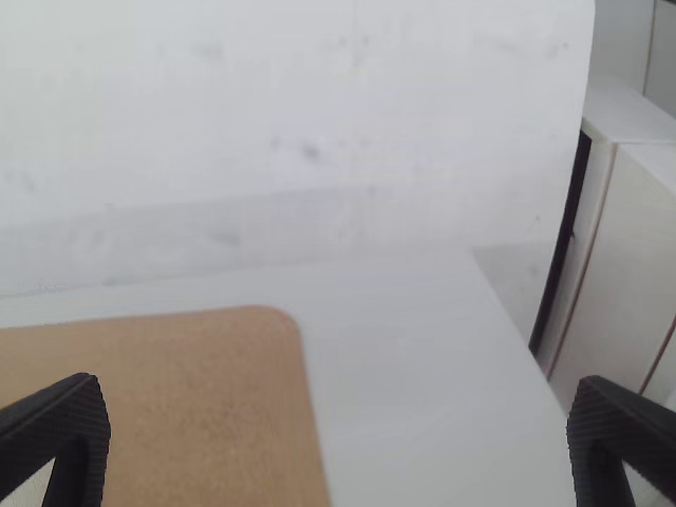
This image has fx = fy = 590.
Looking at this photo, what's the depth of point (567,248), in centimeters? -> Maybe 103.3 centimeters.
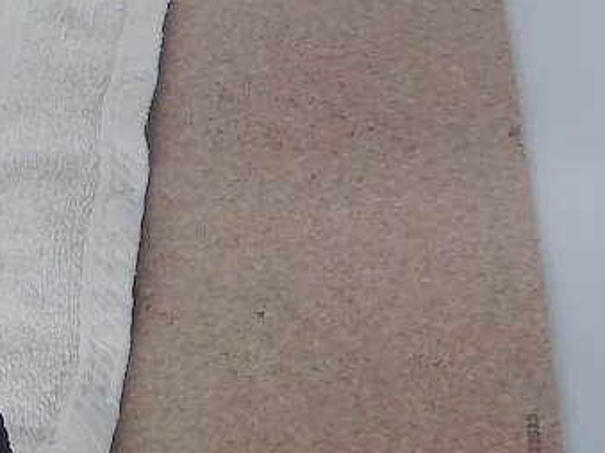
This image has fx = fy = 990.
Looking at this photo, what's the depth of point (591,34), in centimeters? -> Maybe 33.0 centimeters.
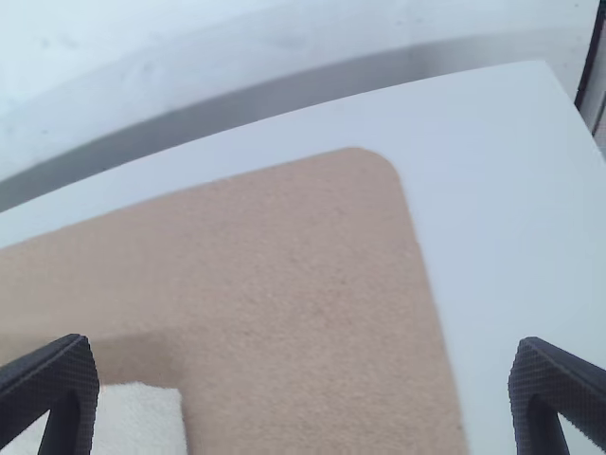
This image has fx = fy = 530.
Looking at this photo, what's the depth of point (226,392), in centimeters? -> Maybe 34.6 centimeters.
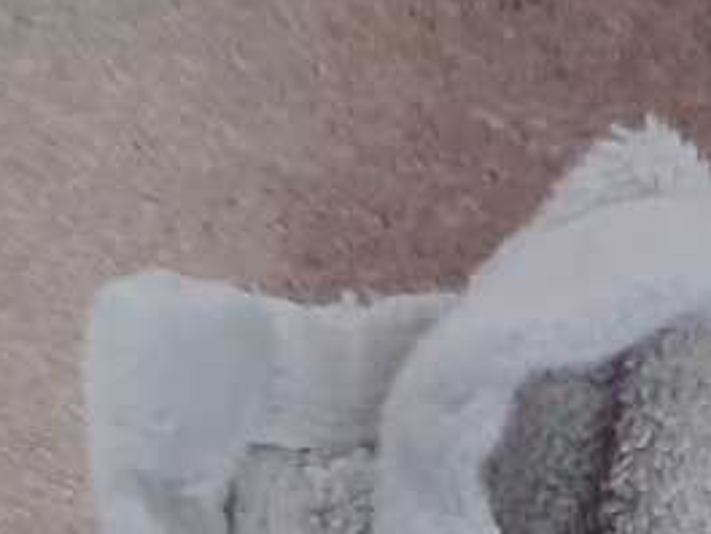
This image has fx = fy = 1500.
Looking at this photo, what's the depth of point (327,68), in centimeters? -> Maybe 17.2 centimeters.
